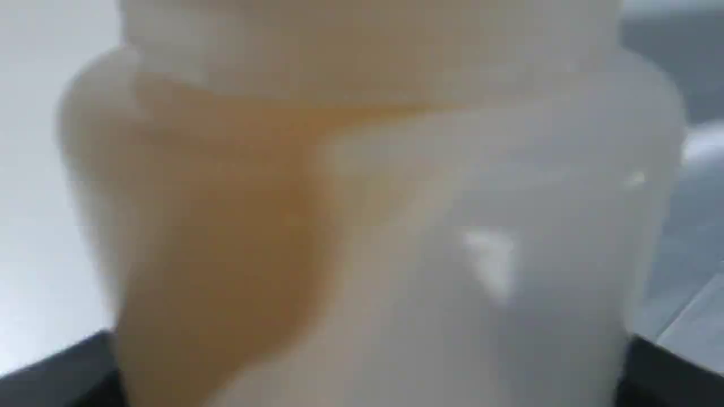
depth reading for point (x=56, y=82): 25 centimetres
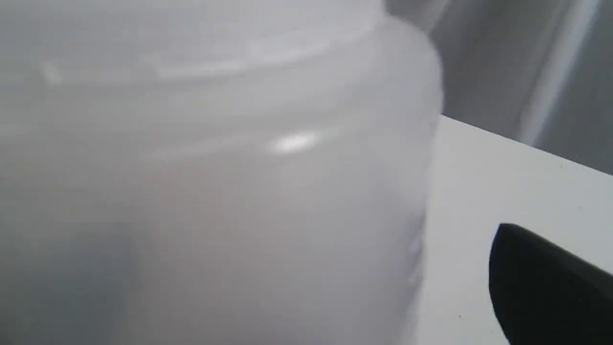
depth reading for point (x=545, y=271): 9 centimetres
